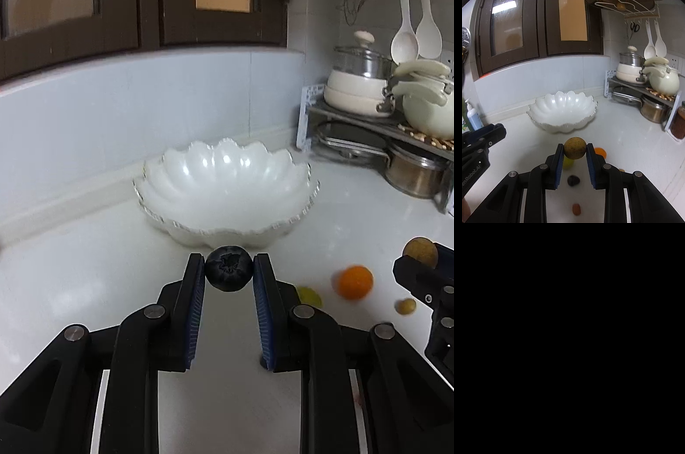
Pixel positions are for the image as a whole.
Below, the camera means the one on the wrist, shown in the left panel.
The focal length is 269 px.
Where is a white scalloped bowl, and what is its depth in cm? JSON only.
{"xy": [227, 193], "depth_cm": 48.7}
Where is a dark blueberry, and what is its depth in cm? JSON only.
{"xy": [228, 268], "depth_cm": 11.6}
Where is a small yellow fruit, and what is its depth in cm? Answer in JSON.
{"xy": [405, 307], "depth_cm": 25.1}
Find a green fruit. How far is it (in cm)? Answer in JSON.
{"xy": [310, 296], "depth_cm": 25.2}
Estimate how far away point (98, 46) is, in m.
0.39
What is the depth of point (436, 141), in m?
0.41
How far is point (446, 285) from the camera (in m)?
0.10
